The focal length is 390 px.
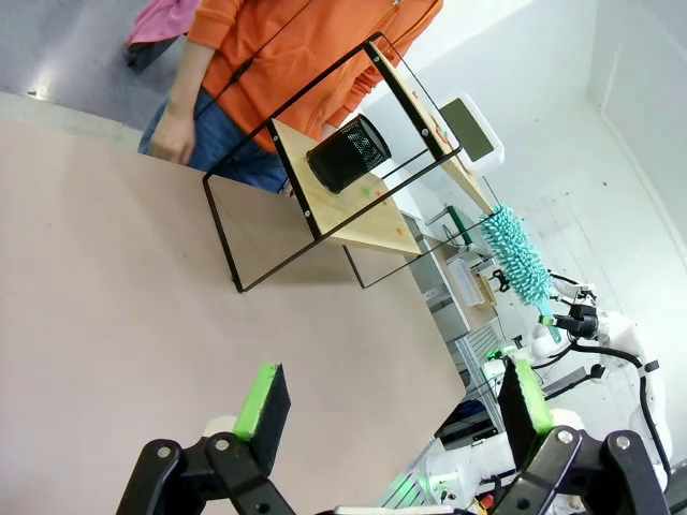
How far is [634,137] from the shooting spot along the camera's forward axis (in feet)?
8.41

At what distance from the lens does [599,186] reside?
2.97 metres

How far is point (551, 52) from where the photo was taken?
2223 millimetres

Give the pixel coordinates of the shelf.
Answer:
(370, 223)

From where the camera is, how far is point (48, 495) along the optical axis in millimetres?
210

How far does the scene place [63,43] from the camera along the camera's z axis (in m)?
1.41

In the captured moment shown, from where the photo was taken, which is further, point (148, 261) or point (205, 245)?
point (205, 245)

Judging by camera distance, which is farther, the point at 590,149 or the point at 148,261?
the point at 590,149

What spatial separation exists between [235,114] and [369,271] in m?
0.50

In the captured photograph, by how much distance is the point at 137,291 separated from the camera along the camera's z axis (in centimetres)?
40.3

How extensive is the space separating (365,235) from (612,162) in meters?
3.46

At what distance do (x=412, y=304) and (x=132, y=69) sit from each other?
2032 mm

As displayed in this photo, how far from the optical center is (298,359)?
58.6 cm

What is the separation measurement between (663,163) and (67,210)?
11.788 feet

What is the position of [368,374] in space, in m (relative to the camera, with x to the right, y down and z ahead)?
(0.049, 0.215, 0.728)

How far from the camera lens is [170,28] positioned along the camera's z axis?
154.1 cm

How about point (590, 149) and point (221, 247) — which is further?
point (590, 149)

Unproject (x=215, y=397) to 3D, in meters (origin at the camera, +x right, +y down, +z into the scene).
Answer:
(-0.151, 0.158, 0.423)
